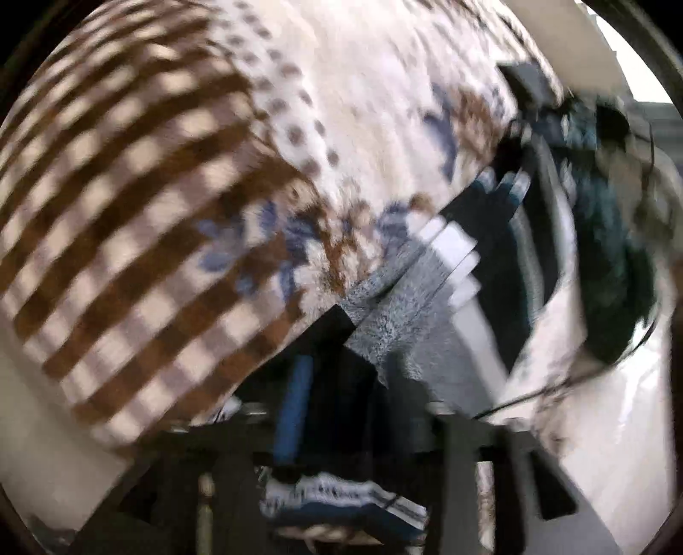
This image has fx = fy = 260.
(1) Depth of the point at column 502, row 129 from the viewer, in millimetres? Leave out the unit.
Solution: 241
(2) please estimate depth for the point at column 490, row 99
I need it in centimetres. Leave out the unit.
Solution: 22.4
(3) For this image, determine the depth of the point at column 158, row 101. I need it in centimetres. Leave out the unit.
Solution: 8.4
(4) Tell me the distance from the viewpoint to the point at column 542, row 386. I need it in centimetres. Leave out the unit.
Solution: 40.6
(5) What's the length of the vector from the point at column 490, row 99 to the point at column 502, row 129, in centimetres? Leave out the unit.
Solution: 4.3
